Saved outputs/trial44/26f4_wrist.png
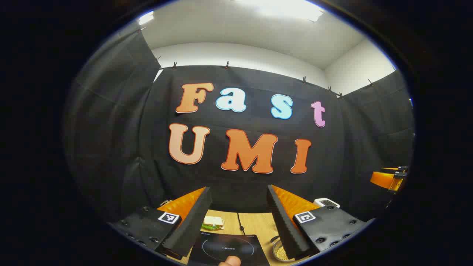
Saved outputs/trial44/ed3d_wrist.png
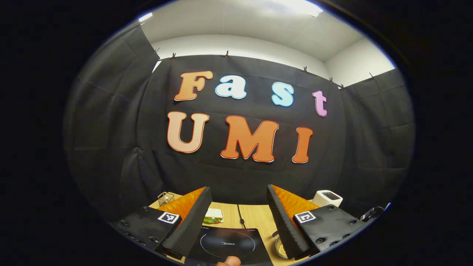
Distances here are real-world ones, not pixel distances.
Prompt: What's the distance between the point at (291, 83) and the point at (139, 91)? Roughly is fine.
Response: approximately 124 cm

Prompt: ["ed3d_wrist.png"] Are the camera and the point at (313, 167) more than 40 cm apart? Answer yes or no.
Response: yes

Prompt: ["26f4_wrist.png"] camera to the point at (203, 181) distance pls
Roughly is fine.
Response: approximately 68 cm

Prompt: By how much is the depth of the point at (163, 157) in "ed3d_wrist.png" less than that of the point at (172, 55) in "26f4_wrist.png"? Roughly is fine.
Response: 89 cm

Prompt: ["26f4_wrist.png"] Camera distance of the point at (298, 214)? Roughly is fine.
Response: approximately 7 cm

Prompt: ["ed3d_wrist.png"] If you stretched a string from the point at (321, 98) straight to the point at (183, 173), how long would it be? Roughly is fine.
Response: approximately 130 cm

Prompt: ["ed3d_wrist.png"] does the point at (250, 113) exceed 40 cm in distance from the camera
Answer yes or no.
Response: yes

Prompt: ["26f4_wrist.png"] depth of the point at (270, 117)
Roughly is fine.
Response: approximately 80 cm

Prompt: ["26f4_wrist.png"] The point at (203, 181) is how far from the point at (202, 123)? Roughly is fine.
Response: approximately 43 cm

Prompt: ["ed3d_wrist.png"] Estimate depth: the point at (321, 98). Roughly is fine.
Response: approximately 80 cm

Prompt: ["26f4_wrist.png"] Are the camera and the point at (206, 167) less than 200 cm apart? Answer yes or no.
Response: yes

